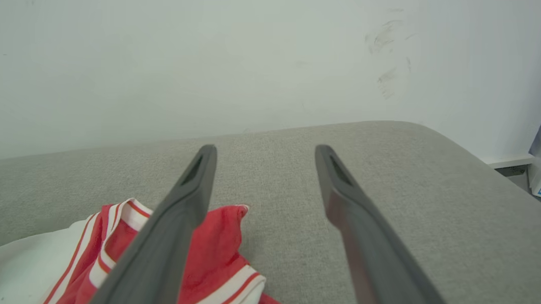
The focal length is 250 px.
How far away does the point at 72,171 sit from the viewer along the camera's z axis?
1.133ft

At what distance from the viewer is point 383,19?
512 millimetres

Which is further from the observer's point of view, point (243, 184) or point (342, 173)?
point (243, 184)

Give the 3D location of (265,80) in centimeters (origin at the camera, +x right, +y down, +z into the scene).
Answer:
(-1.1, -16.4, 56.0)

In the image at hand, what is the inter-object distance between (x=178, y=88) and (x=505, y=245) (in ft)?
1.90

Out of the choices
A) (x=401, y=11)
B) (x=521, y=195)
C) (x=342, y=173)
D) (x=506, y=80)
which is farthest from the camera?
(x=506, y=80)

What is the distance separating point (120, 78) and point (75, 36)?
115 mm

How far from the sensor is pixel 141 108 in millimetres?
567

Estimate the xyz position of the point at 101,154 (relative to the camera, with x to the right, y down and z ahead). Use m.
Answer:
(-0.275, 0.005, 0.392)

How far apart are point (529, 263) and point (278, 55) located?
49.1 cm

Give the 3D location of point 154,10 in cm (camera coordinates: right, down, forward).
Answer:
(-23.1, -28.1, 46.6)

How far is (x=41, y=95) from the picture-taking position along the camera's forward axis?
1.740ft

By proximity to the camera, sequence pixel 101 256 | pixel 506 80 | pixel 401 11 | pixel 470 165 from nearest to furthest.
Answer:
pixel 101 256, pixel 470 165, pixel 401 11, pixel 506 80

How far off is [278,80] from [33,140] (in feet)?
2.07

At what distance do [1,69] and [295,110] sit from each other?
668 millimetres

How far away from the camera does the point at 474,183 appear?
285 mm

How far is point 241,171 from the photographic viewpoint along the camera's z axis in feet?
1.05

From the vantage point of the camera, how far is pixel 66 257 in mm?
217

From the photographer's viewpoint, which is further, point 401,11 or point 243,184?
point 401,11

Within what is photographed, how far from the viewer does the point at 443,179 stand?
294 mm

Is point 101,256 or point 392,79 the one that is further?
point 392,79

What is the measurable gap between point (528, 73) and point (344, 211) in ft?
2.79

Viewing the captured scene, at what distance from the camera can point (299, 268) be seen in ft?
0.67
